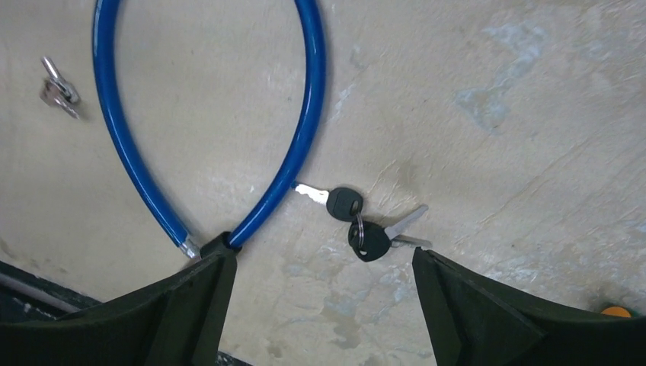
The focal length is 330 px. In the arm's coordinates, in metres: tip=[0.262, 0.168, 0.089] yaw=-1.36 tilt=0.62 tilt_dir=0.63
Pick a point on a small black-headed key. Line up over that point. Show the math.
Small black-headed key: pixel (380, 235)
Going straight down, the gripper lands at: (355, 223)
Error right in the image ~ 0.017 m
Error up in the image ~ -0.007 m
Image right, in the arm's axes = (cos(yaw), sin(yaw)) = (cos(-1.36), sin(-1.36)) = (0.209, -0.978)
Image up, in the arm's axes = (-sin(yaw), cos(yaw)) = (0.978, 0.209)
Move = error right * image right + error up * image up = 0.017 * (0.209, -0.978) + (-0.007) * (0.978, 0.209) = (-0.003, -0.018) m
Target = tip + move = (0.262, 0.168) + (-0.003, -0.018) = (0.259, 0.150) m
Length of the move = sqrt((-0.003)**2 + (-0.018)**2) = 0.018 m
Lined up before the move (within 0.02 m)? 0.018 < 0.02, so yes
